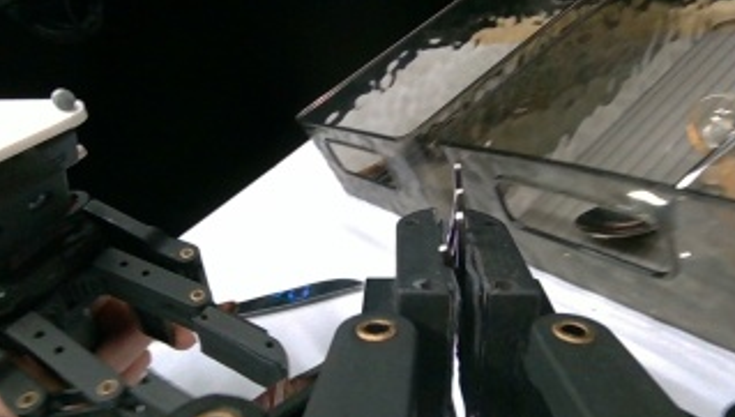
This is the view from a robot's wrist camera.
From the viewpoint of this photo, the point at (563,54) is 28 cm away.
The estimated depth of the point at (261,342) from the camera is 18 cm.
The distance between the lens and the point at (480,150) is 22 cm.
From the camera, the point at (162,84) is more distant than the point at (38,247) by 73 cm.
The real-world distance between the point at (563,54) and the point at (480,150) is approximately 11 cm.
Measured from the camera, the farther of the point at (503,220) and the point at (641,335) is the point at (503,220).
